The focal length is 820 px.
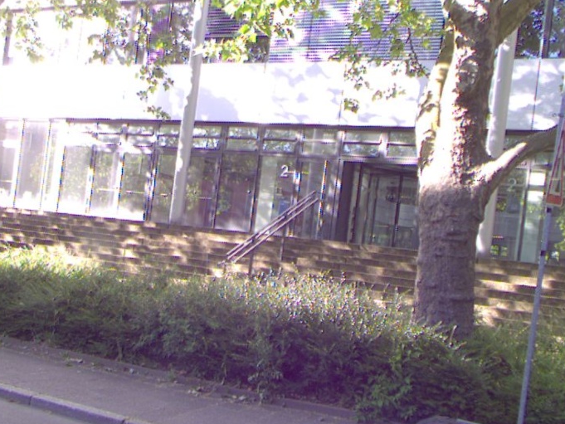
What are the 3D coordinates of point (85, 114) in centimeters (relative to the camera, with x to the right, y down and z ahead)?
(-658, -311, 2684)

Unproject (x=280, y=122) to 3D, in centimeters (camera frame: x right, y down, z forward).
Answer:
(-10, -245, 2368)

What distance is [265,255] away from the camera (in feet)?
58.4

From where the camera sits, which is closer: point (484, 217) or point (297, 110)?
point (484, 217)

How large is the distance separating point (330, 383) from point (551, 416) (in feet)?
7.24

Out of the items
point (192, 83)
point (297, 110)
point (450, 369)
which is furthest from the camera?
point (297, 110)

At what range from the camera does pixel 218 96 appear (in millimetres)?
24647

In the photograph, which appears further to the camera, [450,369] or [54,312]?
[54,312]

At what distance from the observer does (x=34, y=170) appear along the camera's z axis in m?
38.8

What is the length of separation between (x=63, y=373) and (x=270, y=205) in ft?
51.8

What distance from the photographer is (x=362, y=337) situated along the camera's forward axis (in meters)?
8.54

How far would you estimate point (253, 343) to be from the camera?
8960 mm

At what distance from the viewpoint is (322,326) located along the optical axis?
348 inches

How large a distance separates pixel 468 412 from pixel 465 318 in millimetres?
1099

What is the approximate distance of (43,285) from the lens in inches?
430

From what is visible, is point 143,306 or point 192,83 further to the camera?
point 192,83

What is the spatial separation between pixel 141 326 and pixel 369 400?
9.76 feet

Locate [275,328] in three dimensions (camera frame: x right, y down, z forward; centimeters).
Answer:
(-8, 122, 895)

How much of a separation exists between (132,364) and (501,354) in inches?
166

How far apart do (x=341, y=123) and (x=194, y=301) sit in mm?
13936

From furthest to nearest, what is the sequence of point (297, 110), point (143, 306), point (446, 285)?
point (297, 110), point (143, 306), point (446, 285)

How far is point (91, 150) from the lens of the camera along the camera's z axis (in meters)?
28.4

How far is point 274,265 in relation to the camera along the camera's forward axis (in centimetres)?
1732
